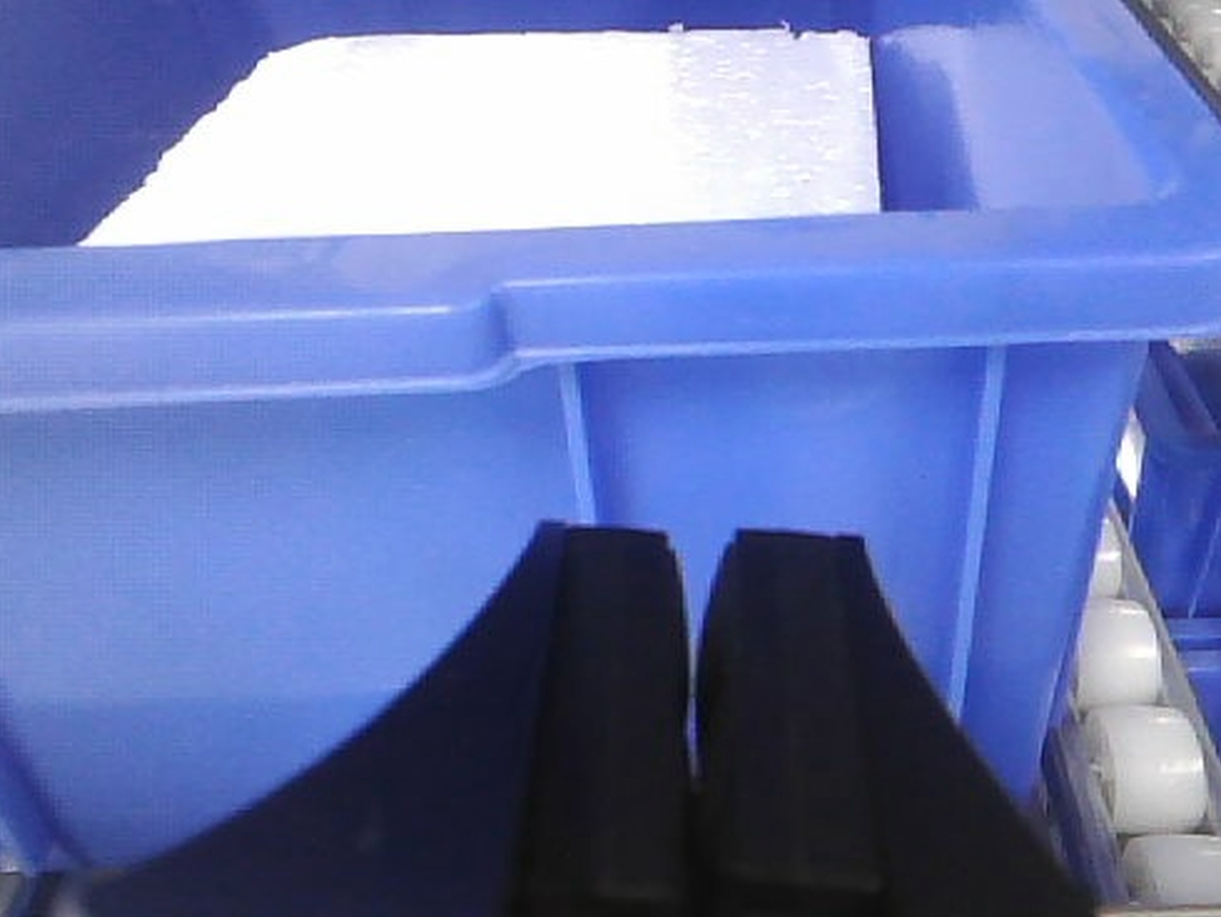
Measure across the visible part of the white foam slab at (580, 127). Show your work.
Physical size ≈ 25.3 cm
Opposite edges: (176, 143), (874, 116)
Apparent size = √((874 - 176)² + (143 - 116)²) = 699 px
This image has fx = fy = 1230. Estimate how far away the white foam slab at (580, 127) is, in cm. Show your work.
Distance from the camera = focal length · physical size / apparent size = 1230 · 25.3 / 699 = 44.5 cm
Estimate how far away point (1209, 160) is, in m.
0.189
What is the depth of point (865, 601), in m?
0.102
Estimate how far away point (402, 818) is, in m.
0.072
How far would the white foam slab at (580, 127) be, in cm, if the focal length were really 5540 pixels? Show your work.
Distance from the camera = focal length · physical size / apparent size = 5540 · 25.3 / 699 = 200.5 cm
